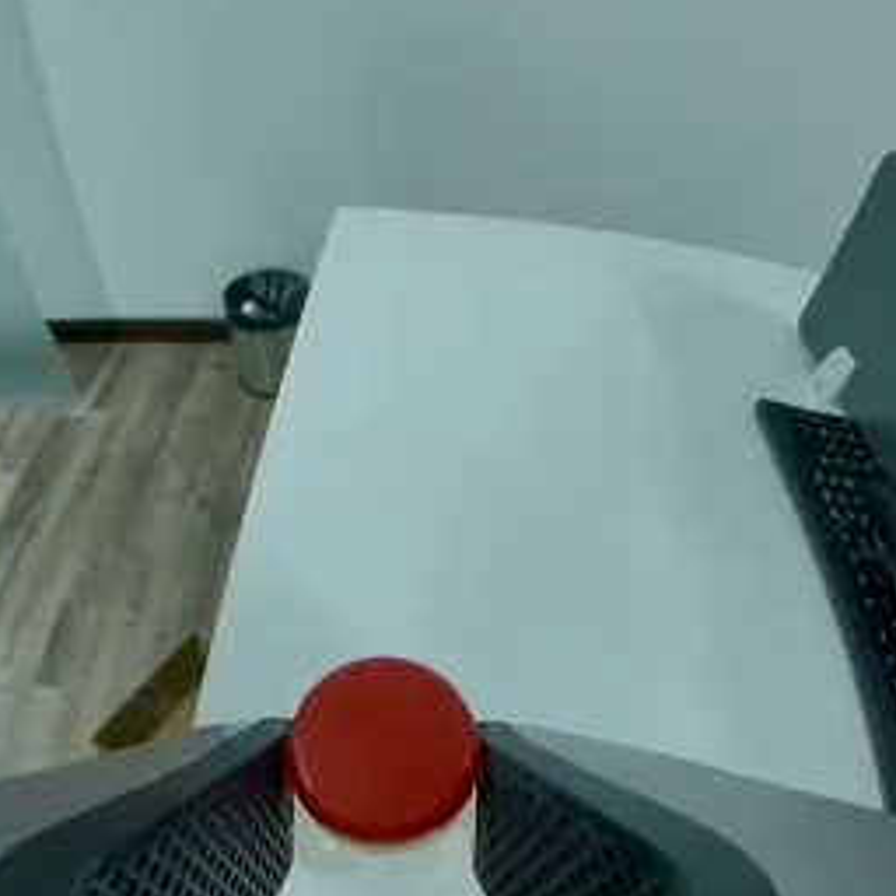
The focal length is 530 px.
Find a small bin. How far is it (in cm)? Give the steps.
Location: (260, 306)
Opposite edges: (240, 378), (273, 271)
Size in pixels = sqrt((273 - 240)**2 + (378 - 271)**2) = 112 px
Actual size ~ 32.0 cm
Distance from the camera = focal length * actual size / size in pixels = 530 * 32.0 / 112 = 151.4 cm
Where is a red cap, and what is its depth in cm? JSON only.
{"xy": [386, 754], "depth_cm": 9.0}
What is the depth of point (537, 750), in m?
0.09
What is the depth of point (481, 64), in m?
1.03
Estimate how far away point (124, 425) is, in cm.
143.9
